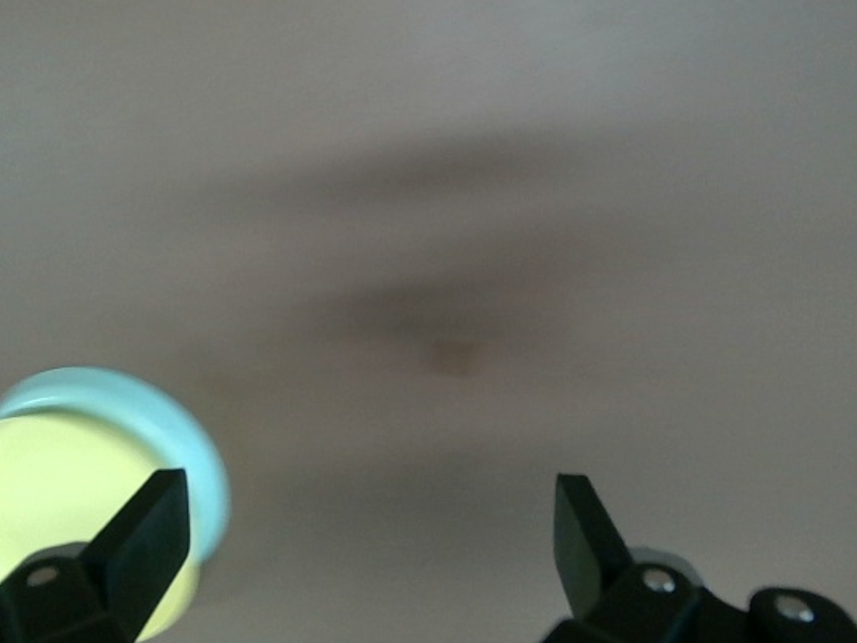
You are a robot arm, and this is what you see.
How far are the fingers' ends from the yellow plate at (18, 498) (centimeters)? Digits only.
36.1

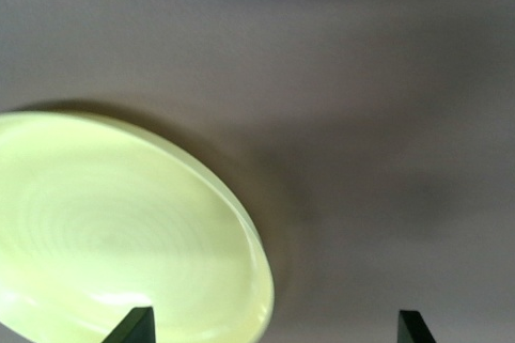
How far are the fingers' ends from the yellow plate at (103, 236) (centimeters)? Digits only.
12.2

